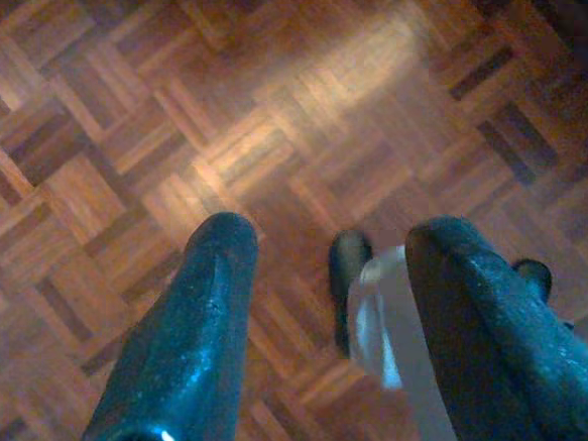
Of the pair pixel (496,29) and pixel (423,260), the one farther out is pixel (496,29).
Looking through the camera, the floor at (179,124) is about 64 cm away.
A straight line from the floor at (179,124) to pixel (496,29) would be 55 cm long.
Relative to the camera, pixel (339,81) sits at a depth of 65 cm.
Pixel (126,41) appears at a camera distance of 64 cm.
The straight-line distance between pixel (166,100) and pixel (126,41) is 11 cm.
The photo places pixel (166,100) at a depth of 64 cm.
